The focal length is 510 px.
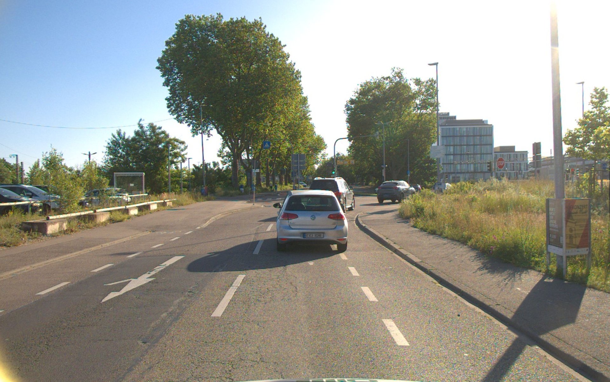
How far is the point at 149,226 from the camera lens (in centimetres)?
2127

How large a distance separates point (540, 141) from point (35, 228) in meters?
50.7

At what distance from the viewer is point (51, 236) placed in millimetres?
16442

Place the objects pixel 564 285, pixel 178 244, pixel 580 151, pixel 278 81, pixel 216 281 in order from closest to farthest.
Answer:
pixel 564 285 < pixel 216 281 < pixel 178 244 < pixel 580 151 < pixel 278 81

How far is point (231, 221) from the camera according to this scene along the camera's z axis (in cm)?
2343

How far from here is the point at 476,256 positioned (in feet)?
35.5

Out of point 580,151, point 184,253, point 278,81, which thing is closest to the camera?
point 184,253

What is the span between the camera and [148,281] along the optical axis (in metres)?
8.63

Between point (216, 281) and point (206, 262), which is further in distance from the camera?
point (206, 262)

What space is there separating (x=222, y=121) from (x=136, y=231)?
4605cm

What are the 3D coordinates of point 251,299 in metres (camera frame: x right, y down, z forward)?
(-0.81, 1.47, 7.12)

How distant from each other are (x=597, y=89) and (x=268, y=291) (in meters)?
30.2

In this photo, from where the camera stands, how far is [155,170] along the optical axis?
151 ft

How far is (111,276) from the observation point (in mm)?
9374

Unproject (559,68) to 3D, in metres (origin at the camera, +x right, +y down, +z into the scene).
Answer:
(4.22, -1.92, 8.66)

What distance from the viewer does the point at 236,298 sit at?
7.07 m

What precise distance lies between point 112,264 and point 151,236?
24.1 ft

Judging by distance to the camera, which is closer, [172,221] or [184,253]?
[184,253]

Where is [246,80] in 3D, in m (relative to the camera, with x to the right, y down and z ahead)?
(-8.30, -13.26, 66.49)

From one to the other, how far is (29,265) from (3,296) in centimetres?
340

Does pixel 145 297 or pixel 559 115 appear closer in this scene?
pixel 145 297

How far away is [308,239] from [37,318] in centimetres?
626

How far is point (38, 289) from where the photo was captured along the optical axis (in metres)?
8.36
